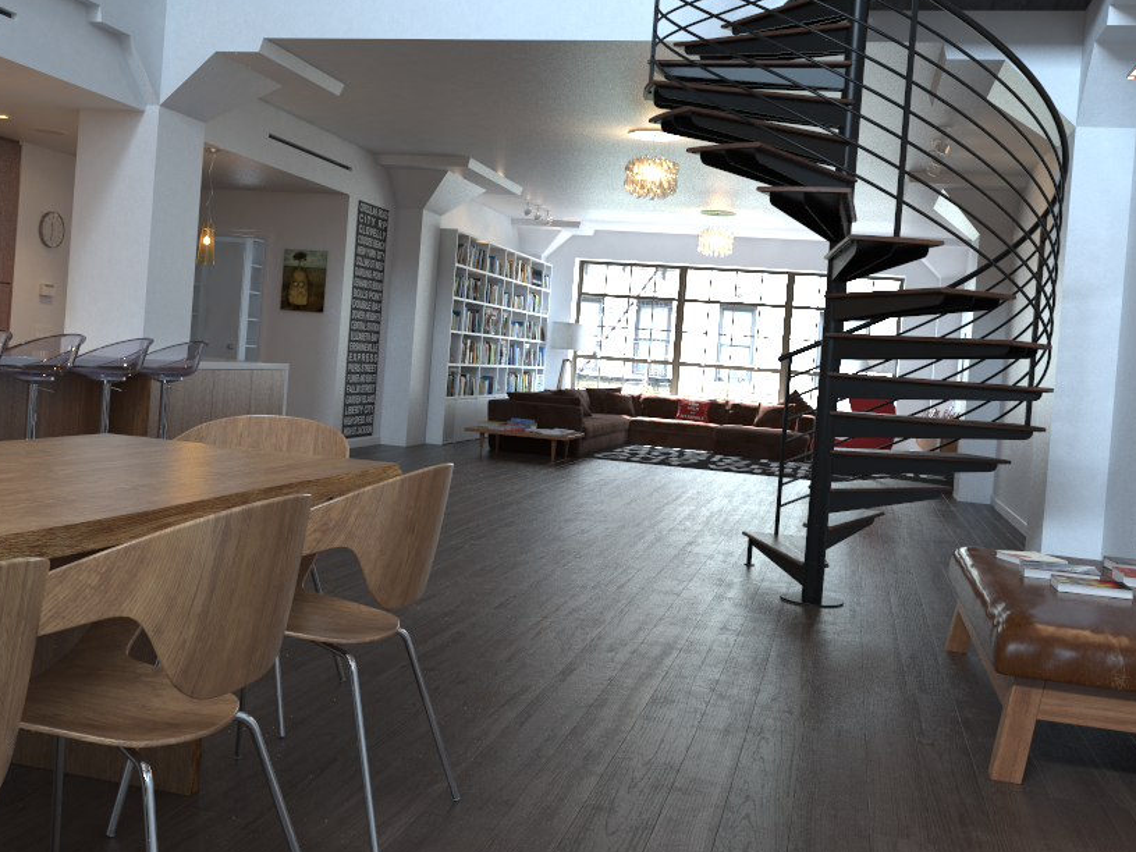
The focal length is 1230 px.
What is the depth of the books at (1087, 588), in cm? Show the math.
Endpoints: (1051, 581), (1132, 591)
Physical span ≈ 26.8 cm
Apparent span = sqrt((1132 - 1051)^2 + (591 - 581)^2) = 82 px
Distance = focal length * physical span / apparent span = 1230 * 26.8 / 82 = 402.0 cm
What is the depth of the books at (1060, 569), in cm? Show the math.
Endpoints: (1020, 568), (1100, 574)
Physical span ≈ 28.3 cm
Apparent span = sqrt((1100 - 1020)^2 + (574 - 568)^2) = 80 px
Distance = focal length * physical span / apparent span = 1230 * 28.3 / 80 = 435.1 cm
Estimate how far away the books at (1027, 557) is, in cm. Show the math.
Endpoints: (995, 555), (1066, 559)
Physical span ≈ 26.8 cm
Apparent span = sqrt((1066 - 995)^2 + (559 - 555)^2) = 71 px
Distance = focal length * physical span / apparent span = 1230 * 26.8 / 71 = 464.3 cm
